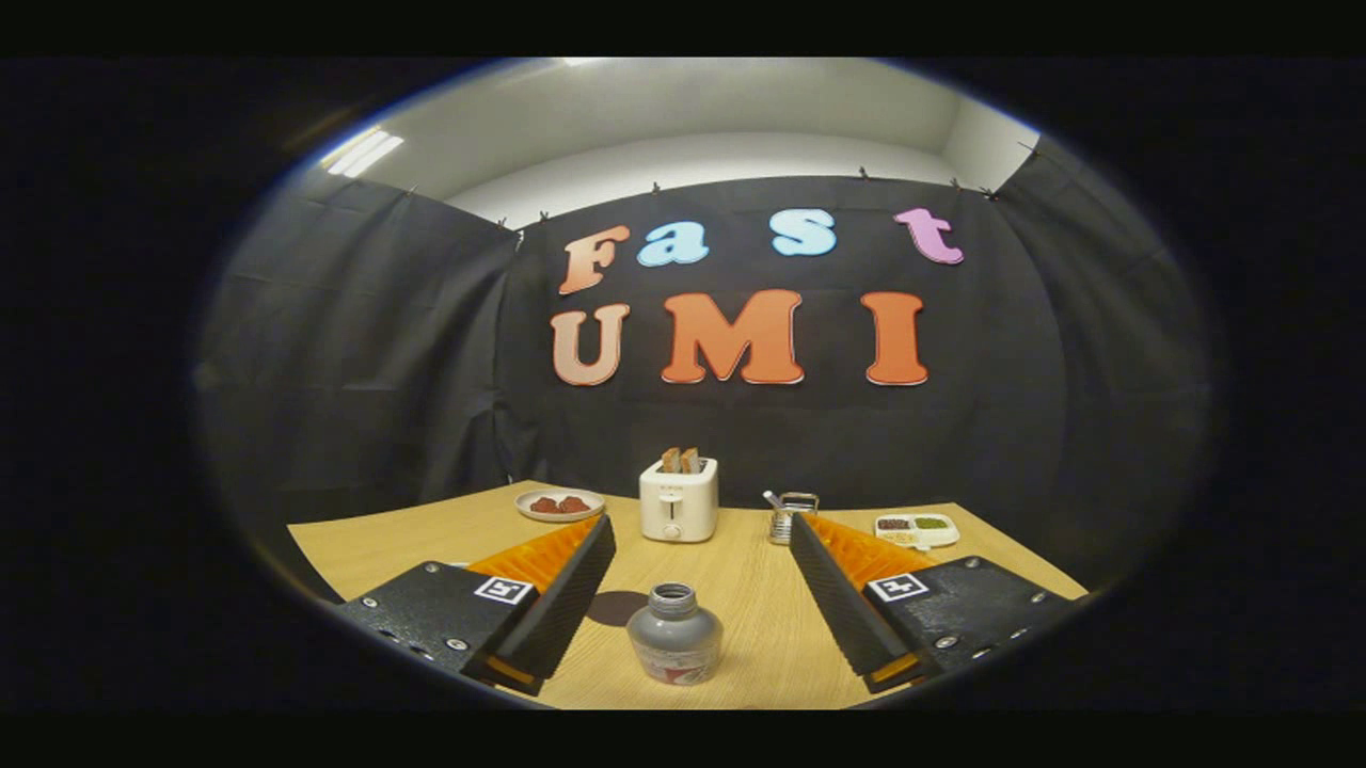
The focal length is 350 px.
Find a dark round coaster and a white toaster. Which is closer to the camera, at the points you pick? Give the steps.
Dark round coaster: pixel (614, 606), depth: about 38.6 cm
White toaster: pixel (680, 497), depth: about 60.8 cm
Depths: 38.6 < 60.8
Closer to the camera: dark round coaster
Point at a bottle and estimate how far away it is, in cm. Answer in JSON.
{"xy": [670, 627], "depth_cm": 20.2}
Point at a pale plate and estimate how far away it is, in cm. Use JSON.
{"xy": [557, 494], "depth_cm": 89.3}
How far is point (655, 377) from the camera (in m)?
1.006
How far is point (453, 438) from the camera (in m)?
0.951
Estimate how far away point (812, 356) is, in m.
0.864
